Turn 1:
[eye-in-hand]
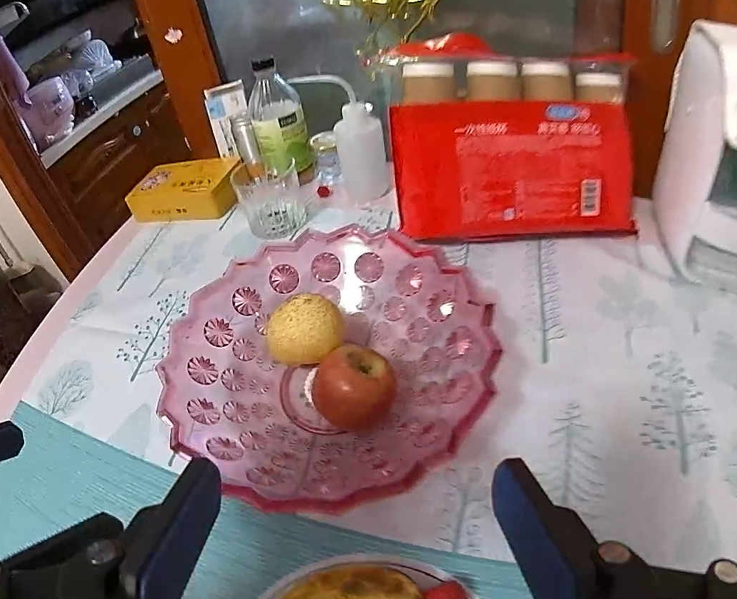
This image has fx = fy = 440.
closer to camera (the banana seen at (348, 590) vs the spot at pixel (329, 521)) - the banana seen at (348, 590)
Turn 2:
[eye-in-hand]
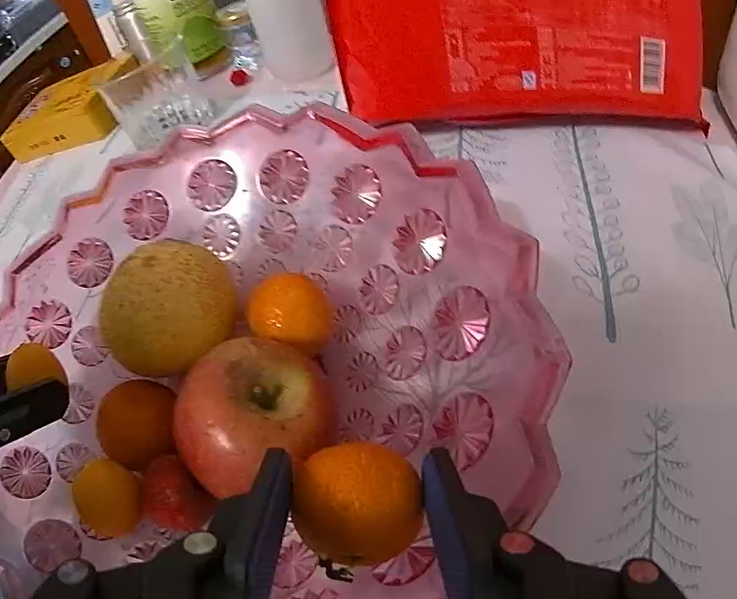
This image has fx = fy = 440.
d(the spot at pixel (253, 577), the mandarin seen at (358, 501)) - 2 inches
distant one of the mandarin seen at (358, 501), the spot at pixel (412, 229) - the spot at pixel (412, 229)
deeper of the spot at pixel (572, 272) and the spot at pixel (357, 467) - the spot at pixel (572, 272)
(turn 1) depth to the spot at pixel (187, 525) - 3 inches
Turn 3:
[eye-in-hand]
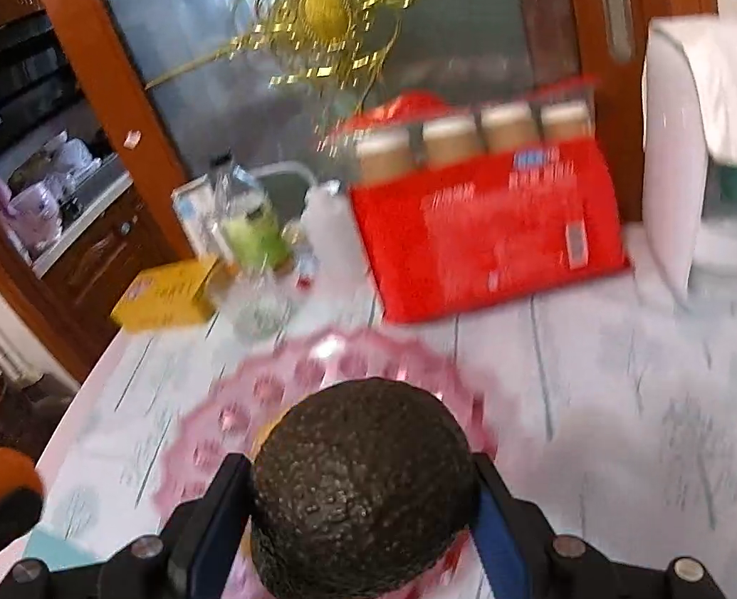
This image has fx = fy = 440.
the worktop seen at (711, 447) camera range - 11 inches
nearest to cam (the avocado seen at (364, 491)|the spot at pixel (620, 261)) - the avocado seen at (364, 491)
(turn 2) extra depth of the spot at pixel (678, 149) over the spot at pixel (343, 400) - 3 inches
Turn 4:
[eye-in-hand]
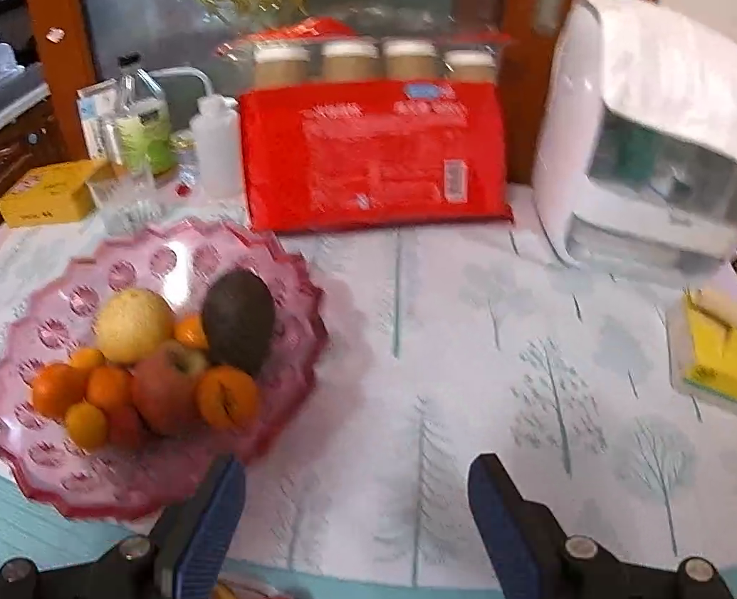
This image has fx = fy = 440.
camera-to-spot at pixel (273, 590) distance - 9 inches
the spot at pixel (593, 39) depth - 11 inches
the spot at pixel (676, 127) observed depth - 11 inches
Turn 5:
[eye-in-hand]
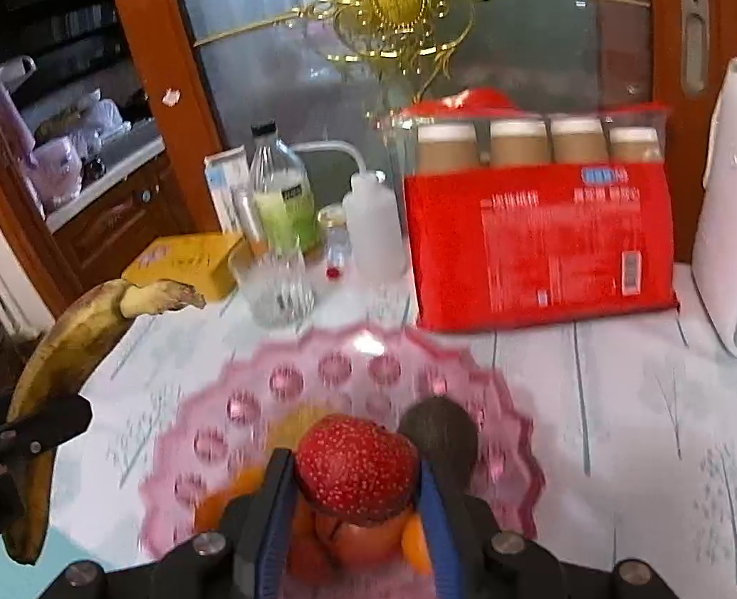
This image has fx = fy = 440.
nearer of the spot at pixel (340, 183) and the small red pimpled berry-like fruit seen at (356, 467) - the small red pimpled berry-like fruit seen at (356, 467)
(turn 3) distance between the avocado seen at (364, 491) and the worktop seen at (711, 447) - 14 inches
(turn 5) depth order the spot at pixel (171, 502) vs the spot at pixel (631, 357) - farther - the spot at pixel (631, 357)
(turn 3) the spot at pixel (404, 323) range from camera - 18 inches
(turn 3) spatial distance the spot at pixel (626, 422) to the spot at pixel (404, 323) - 10 inches
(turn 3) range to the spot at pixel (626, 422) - 13 inches
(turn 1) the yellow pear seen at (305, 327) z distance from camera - 14 inches
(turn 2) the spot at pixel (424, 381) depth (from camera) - 7 inches
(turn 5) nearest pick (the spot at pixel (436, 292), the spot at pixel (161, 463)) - the spot at pixel (161, 463)
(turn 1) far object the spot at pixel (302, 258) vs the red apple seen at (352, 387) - the spot at pixel (302, 258)
